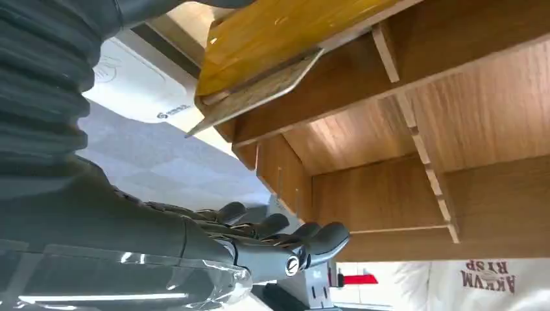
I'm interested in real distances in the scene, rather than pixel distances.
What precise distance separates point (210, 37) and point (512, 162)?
0.747 feet

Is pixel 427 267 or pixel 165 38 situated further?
pixel 427 267

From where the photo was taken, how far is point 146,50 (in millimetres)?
194

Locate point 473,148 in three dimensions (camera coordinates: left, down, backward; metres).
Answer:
(-0.140, -0.006, -0.196)

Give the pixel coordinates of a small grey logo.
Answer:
[162,115]

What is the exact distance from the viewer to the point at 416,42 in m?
0.13

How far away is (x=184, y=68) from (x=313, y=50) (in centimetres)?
13.1

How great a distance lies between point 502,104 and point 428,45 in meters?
0.08

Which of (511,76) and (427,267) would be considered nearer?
(511,76)

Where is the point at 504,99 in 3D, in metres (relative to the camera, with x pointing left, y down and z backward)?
(-0.137, -0.035, -0.166)

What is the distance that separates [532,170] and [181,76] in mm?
257

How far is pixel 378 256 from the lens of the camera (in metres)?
0.23

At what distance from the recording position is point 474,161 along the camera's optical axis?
0.20m

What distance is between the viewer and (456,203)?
0.20m

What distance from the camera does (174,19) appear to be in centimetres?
19.6

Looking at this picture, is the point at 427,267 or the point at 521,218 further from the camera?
the point at 427,267

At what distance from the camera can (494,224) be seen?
0.613ft

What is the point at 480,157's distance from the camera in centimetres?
20.0
